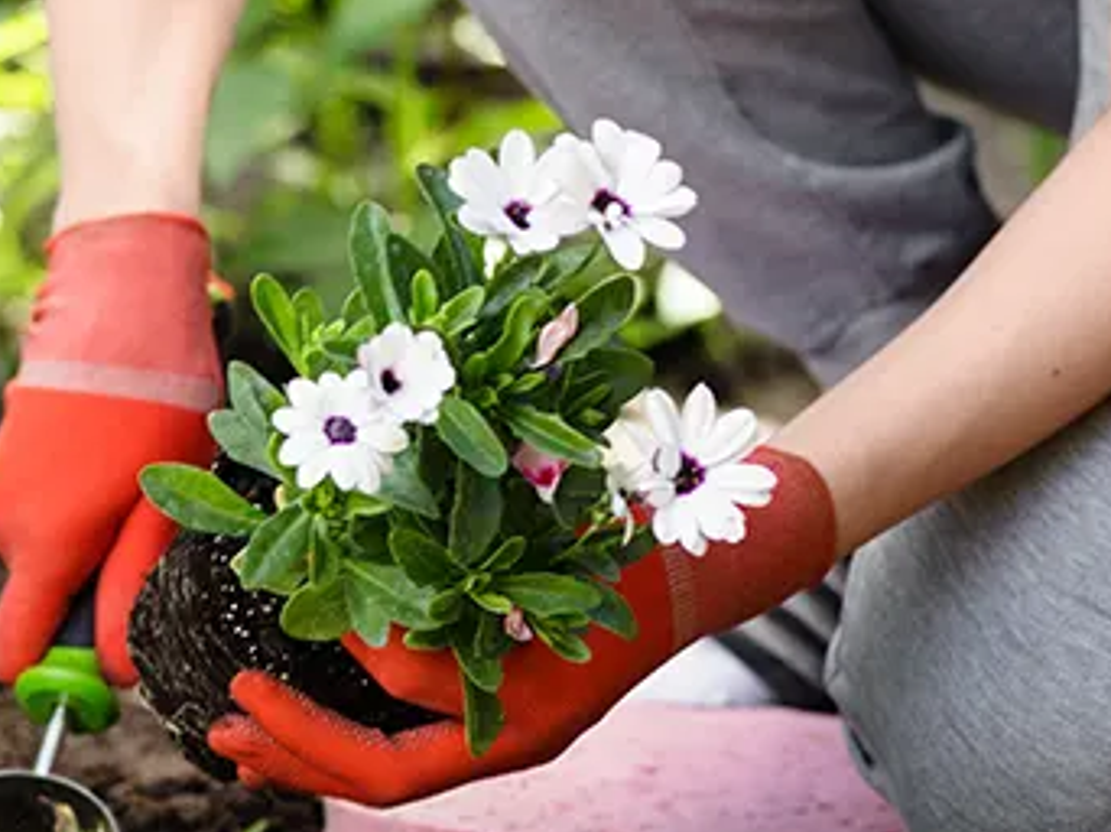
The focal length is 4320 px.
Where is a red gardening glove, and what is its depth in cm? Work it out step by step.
Pixel: (534, 667)
Opposite edges: (255, 784), (833, 537)
Apparent size = sqrt((833 - 255)^2 + (784 - 537)^2) = 629 px
True size: about 19.0 cm
Distance = focal length * true size / apparent size = 4320 * 19.0 / 629 = 130.5 cm
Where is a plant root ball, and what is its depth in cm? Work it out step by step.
Pixel: (232, 645)
Opposite edges: (131, 609), (414, 726)
Apparent size = sqrt((414 - 131)^2 + (726 - 609)^2) = 306 px
True size: about 9.4 cm
Distance = focal length * true size / apparent size = 4320 * 9.4 / 306 = 132.7 cm
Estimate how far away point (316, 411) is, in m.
1.187
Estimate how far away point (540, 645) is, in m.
1.292
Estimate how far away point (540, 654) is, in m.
1.293
